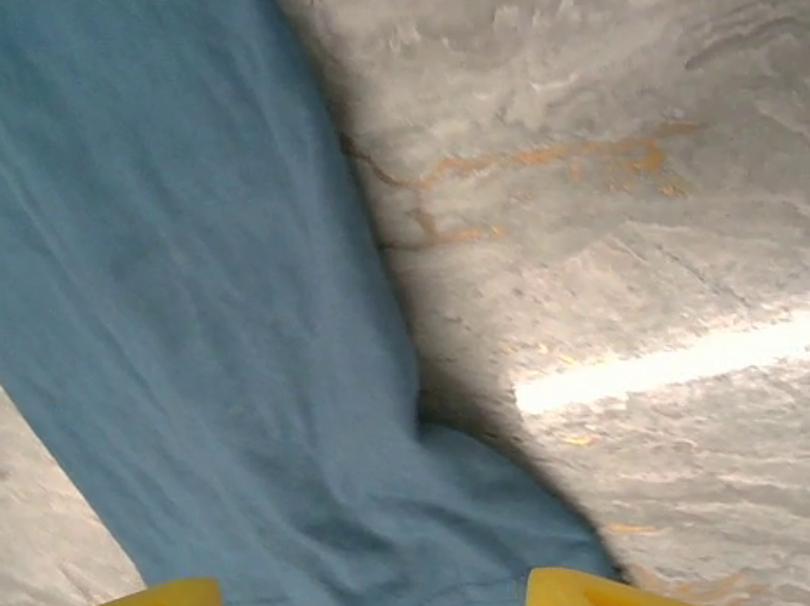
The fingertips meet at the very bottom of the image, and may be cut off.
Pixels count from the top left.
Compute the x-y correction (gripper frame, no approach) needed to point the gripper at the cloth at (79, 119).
Left 8.5 centimetres and up 4.8 centimetres.
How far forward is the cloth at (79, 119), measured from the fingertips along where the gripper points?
14.0 centimetres.
